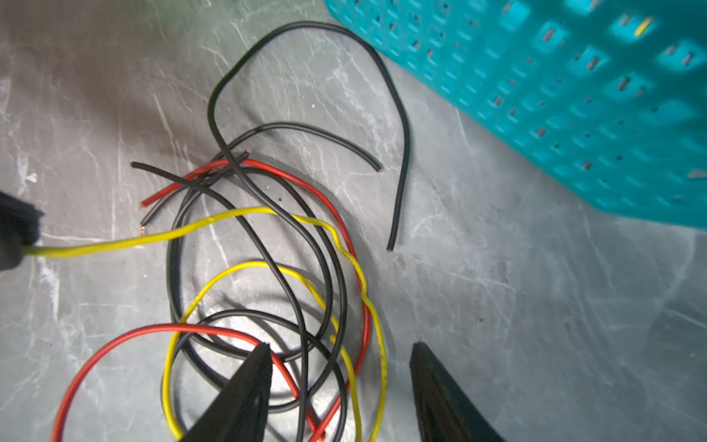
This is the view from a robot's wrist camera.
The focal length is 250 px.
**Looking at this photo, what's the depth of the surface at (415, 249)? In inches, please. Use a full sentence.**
The distance from the camera to the surface at (415, 249) is 5.2 in.

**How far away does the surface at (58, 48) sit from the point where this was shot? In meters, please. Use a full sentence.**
Looking through the camera, the surface at (58, 48) is about 0.171 m away.

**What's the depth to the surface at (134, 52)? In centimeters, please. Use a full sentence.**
In this image, the depth of the surface at (134, 52) is roughly 16.4 cm.

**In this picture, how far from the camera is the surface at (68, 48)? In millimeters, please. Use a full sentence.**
The z-distance from the camera to the surface at (68, 48) is 170 mm.

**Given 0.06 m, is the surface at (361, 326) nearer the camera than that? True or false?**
false

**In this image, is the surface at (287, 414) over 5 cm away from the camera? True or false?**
true

